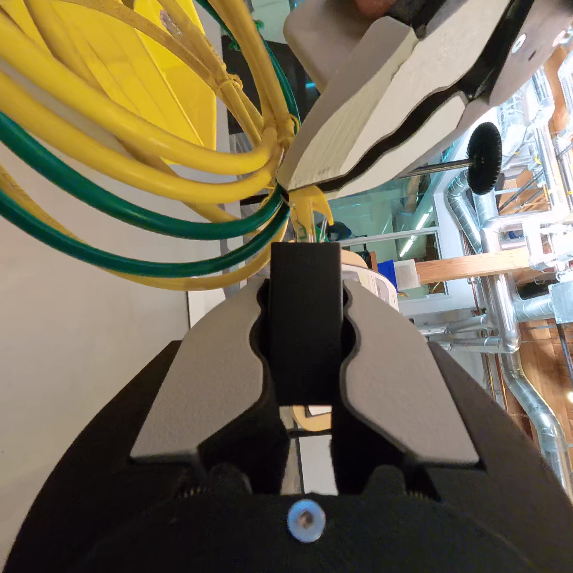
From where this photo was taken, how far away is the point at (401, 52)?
~0.092 m
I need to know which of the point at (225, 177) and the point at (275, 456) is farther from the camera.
the point at (225, 177)
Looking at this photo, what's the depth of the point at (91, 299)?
~0.330 m
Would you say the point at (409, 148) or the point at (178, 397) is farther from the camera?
the point at (409, 148)
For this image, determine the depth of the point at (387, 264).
~1.911 m
